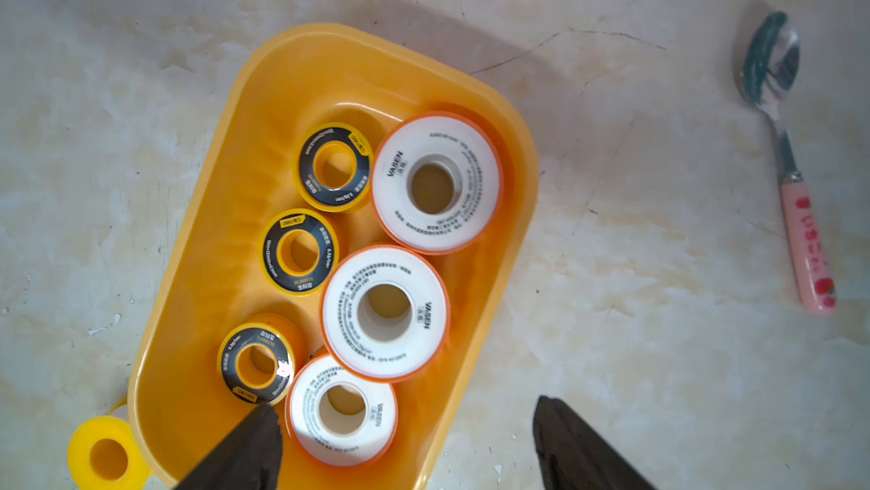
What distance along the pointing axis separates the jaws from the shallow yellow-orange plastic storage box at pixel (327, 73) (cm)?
Roughly 15.4 cm.
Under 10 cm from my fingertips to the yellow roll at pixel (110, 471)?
No.
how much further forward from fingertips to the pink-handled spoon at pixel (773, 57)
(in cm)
Looks like 18.3 cm.
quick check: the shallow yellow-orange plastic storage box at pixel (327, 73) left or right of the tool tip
left
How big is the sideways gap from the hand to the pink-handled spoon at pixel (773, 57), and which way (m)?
Roughly 0.242 m to the right for the pink-handled spoon at pixel (773, 57).
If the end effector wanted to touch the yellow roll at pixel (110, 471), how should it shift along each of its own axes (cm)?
The hand-frame displacement from the fingertips to the yellow roll at pixel (110, 471) is 20.5 cm to the left, 14.7 cm down and 6.7 cm forward.
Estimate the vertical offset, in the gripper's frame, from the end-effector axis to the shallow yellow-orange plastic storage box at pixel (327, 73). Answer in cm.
For the arm to point straight at the shallow yellow-orange plastic storage box at pixel (327, 73), its up/down shift in gripper coordinates is 8.1 cm up.
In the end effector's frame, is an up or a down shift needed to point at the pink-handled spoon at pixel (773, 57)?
To aim directly at the pink-handled spoon at pixel (773, 57), the end effector must shift, in its own frame, up.
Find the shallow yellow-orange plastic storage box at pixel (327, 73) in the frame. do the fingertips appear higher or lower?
In the frame, the fingertips appear lower than the shallow yellow-orange plastic storage box at pixel (327, 73).
